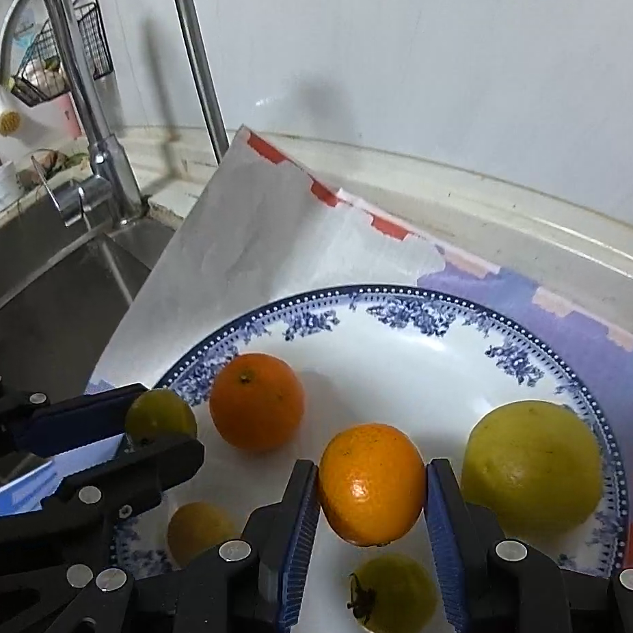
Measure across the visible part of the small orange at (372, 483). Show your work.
Actual size ≈ 3.4 cm
Opposite edges: (372, 424), (372, 545)
Size in the image = 545 - 424 = 121 px
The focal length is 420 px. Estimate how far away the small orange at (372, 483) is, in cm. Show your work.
Distance from the camera = focal length * actual size / size in the image = 420 * 3.4 / 121 = 11.8 cm
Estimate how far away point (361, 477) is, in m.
0.106
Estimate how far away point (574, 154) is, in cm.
17.3
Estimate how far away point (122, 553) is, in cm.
13.7
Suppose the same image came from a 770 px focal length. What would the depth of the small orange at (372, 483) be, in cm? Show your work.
Distance from the camera = focal length * actual size / size in the image = 770 * 3.4 / 121 = 21.6 cm
